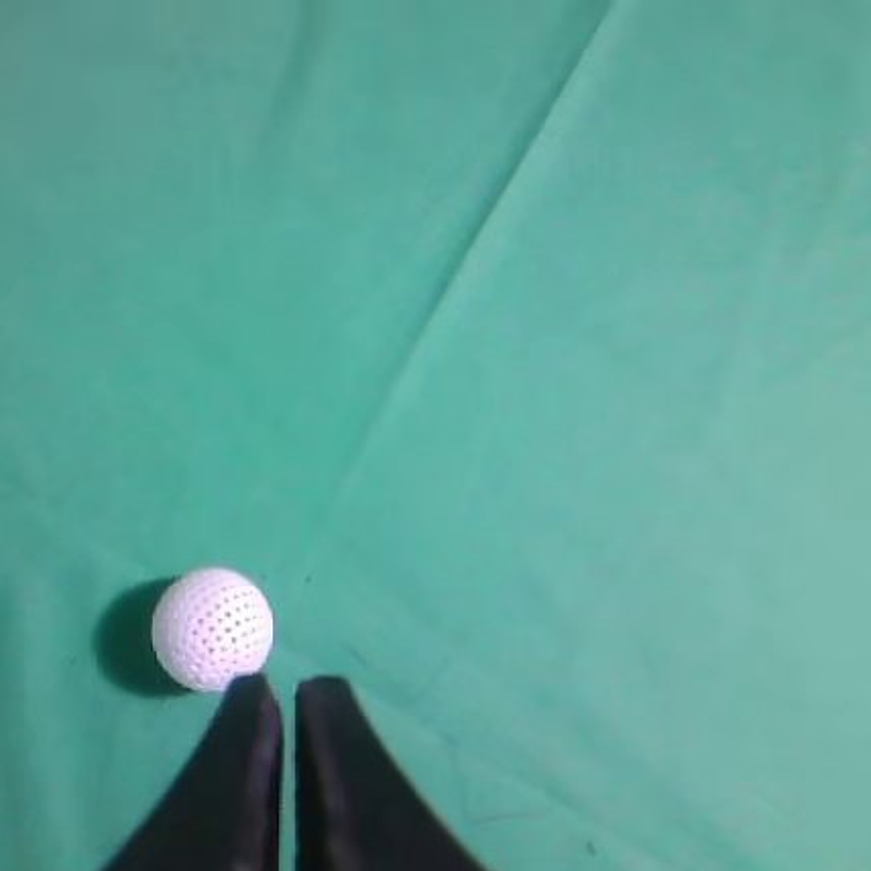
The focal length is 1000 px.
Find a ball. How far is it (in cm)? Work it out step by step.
Pixel: (214, 625)
Opposite edges: (157, 655), (268, 600)
Size in the image = √((268 - 157)² + (655 - 600)²) = 124 px
Physical size ≈ 4.2 cm
Distance from the camera = focal length · physical size / size in the image = 1000 · 4.2 / 124 = 33.9 cm
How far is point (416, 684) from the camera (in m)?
0.366
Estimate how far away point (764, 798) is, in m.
0.362
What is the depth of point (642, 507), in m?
0.379
